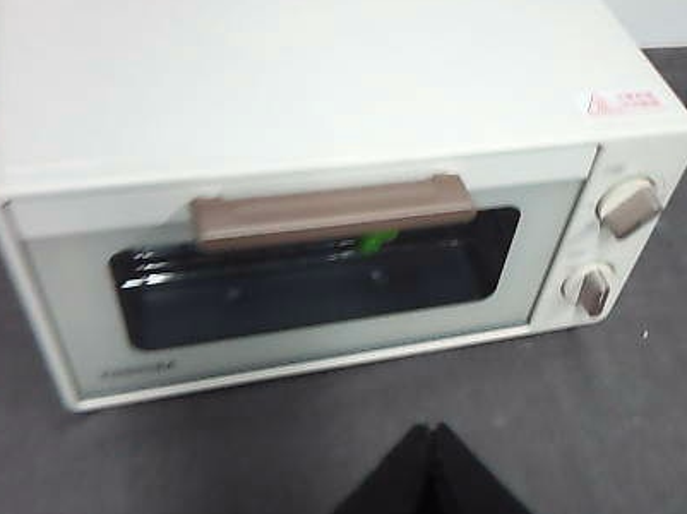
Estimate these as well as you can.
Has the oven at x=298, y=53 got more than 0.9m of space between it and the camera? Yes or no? No.
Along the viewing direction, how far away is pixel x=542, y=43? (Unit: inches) Pixel x=542, y=43 sits about 17.9in away.
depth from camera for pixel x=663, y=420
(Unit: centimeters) The camera is 52.2cm from pixel x=663, y=420.
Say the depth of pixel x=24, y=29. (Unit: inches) It's about 16.5in away.
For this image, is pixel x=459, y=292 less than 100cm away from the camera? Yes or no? Yes.
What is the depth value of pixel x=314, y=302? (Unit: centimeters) It's roughly 46.0cm from the lens.
